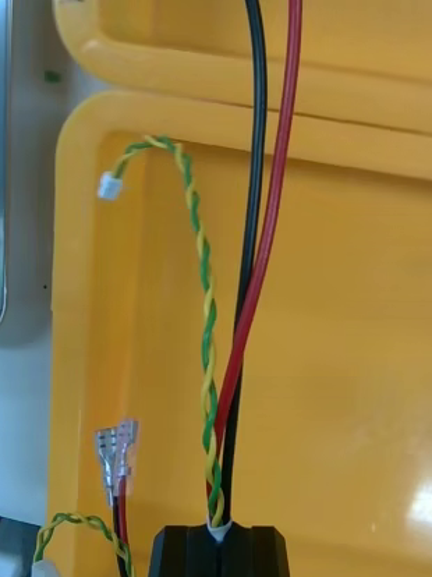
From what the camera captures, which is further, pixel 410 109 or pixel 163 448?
pixel 163 448

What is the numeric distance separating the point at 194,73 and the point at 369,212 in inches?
4.57

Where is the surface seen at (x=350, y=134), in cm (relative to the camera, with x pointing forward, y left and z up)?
(19.7, -4.9, 5.6)

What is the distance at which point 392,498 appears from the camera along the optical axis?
320 millimetres

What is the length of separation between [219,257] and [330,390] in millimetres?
96

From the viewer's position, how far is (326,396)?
304mm

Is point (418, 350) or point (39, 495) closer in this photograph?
point (418, 350)

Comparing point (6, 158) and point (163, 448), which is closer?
point (6, 158)

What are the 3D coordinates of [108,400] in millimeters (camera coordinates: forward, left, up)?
(294, 57, -59)

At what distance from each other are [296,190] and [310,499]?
184mm

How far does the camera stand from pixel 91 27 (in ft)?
0.638

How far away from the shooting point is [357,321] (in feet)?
0.941

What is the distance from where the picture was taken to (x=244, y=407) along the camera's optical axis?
313mm

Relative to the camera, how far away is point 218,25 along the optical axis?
9.81 inches

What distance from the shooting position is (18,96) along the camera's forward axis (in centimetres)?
27.1

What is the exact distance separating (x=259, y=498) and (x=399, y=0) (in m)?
0.276

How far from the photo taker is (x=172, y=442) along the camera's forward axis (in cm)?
32.8

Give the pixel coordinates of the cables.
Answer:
(259, 82)
